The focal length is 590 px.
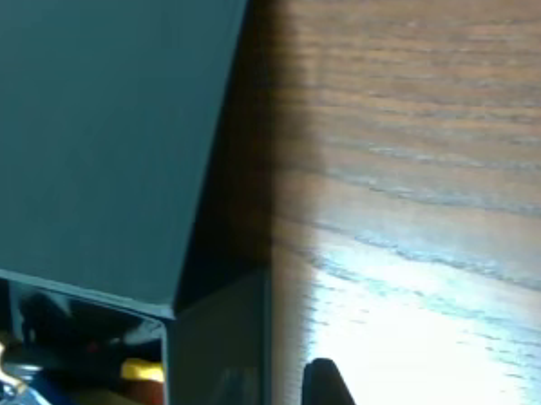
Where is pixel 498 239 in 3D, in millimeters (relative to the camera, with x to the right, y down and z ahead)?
(92, 15, 240)

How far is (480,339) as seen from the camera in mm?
251

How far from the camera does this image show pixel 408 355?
26.6 centimetres

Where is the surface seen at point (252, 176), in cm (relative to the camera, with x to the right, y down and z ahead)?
(-0.9, -1.3, 28.8)

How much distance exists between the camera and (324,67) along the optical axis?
0.261 m

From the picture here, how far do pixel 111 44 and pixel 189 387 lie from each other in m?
0.160

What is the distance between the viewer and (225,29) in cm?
24.4

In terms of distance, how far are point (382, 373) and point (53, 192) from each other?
17.2cm

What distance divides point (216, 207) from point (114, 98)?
7.6 cm

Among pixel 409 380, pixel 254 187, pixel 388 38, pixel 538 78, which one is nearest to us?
pixel 538 78

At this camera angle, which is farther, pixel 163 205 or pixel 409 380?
pixel 409 380

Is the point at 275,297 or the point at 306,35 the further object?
the point at 275,297

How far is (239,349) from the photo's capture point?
0.915 feet

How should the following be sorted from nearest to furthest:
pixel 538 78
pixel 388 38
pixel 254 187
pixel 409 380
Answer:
1. pixel 538 78
2. pixel 388 38
3. pixel 409 380
4. pixel 254 187

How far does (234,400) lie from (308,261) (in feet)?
0.662

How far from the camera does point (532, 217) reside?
0.232m

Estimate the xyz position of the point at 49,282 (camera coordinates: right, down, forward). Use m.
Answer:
(-0.095, 0.035, 0.248)

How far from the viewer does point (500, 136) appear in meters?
0.233

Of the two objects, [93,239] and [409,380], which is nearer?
[93,239]

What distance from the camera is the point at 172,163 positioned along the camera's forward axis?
0.775ft

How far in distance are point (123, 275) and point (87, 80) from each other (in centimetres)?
10.0

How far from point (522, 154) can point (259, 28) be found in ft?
0.417

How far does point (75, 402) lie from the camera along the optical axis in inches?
12.38
